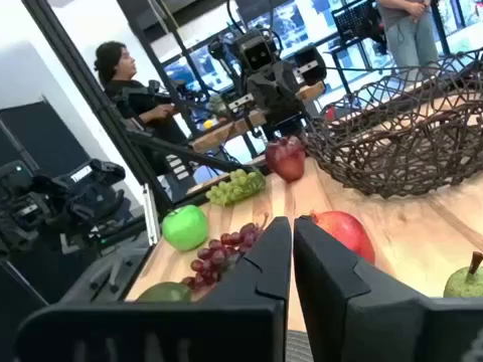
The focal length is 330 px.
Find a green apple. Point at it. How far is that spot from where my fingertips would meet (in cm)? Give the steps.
Where the fingertips would meet: pixel (299, 237), depth: about 10.9 cm
Green apple: pixel (185, 225), depth: about 58.1 cm
Ahead = object depth - fingertip depth = 58.1 - 10.9 = 47.2 cm
Right of the fingertips: about -15.4 cm
Down from the fingertips: about 5.9 cm
Straight-line distance = sqrt(ahead^2 + right^2 + down^2) = sqrt(47.2^2 + (-15.4)^2 + 5.9^2) = 50.0 cm
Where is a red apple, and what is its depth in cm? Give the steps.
Position in the image: (284, 151)
Edges: (285, 137), (285, 180)
Apparent size = 180 - 137 = 43 px
Real size: about 8.6 cm
Depth = focal length * real size / apparent size = 330 * 8.6 / 43 = 66.0 cm
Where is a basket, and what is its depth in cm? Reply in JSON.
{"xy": [416, 131], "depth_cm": 36.2}
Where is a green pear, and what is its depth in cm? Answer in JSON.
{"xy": [474, 282], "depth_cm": 19.2}
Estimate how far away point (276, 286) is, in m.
0.064
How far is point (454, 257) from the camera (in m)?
0.314
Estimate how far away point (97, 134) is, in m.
4.071
